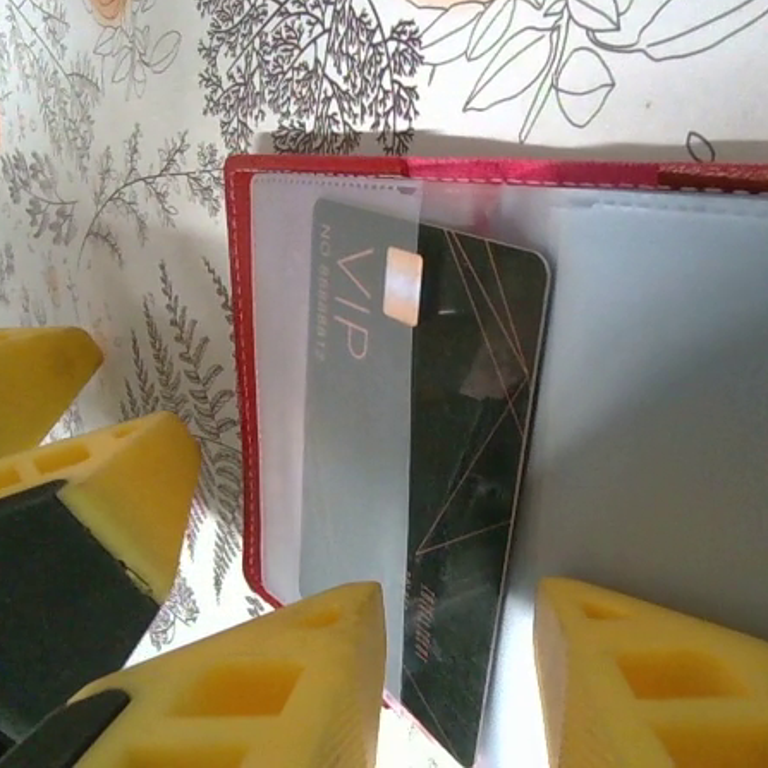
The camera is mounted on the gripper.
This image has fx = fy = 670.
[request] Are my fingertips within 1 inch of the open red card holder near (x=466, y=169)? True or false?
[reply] False
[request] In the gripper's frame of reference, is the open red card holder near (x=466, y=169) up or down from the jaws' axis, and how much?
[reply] Up 2.2 inches
